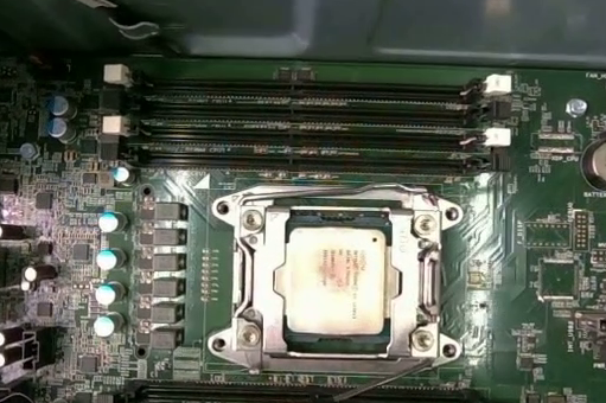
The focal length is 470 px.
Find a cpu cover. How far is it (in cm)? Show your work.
Position in the image: (257, 287)
Opposite edges: (234, 277), (441, 279)
Apparent size = √((441 − 234)² + (279 − 277)²) = 207 px
Real size ≈ 8.3 cm
Distance from the camera = focal length × real size / apparent size = 470 × 8.3 / 207 = 18.8 cm
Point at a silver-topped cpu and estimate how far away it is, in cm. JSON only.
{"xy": [333, 276], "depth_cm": 18.5}
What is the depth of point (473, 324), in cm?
19.3
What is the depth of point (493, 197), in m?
0.195
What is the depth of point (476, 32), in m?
0.171
